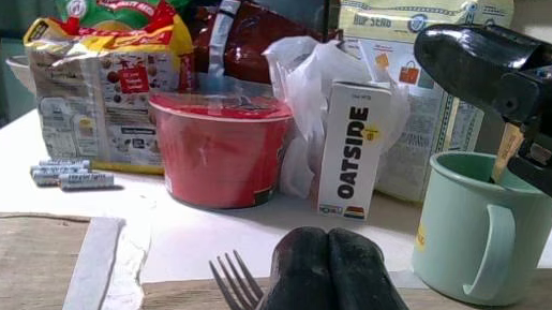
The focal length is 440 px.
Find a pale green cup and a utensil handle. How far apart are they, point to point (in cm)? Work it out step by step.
Pale green cup: pixel (483, 232), depth ~ 25.6 cm
Utensil handle: pixel (495, 262), depth ~ 24.7 cm
Gap across the image ~ 1.7 cm
Depth gap = 25.6 - 24.7 = 0.9 cm
Distance = sqrt(gap across the image**2 + depth gap**2) = sqrt(1.7**2 + 0.9**2) = 1.9 cm
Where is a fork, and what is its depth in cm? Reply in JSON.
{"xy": [243, 303], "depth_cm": 25.8}
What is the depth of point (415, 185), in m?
0.416
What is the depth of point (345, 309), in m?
0.067
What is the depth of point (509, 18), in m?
0.382
